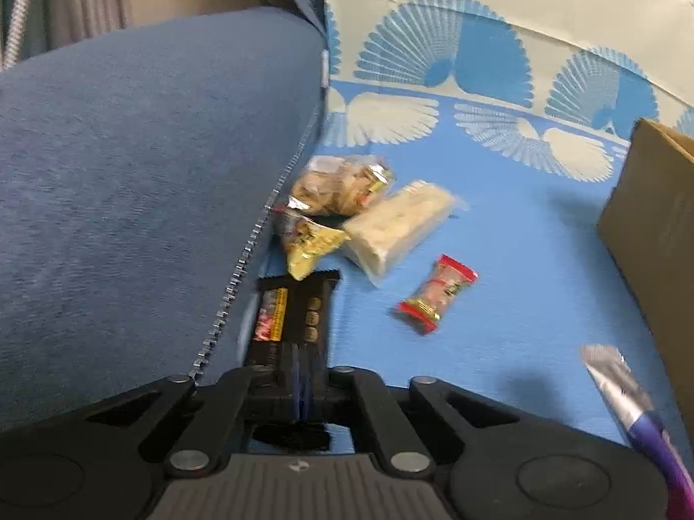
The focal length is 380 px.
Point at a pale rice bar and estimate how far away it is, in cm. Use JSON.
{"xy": [395, 228], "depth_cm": 25.8}
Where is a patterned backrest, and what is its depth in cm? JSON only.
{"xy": [489, 23], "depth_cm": 42.2}
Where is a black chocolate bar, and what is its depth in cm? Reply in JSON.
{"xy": [292, 316], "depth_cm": 21.3}
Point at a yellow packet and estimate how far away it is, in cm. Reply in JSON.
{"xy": [307, 241], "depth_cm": 23.1}
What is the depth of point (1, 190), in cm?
7.4
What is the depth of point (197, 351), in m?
0.157
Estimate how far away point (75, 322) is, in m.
0.085
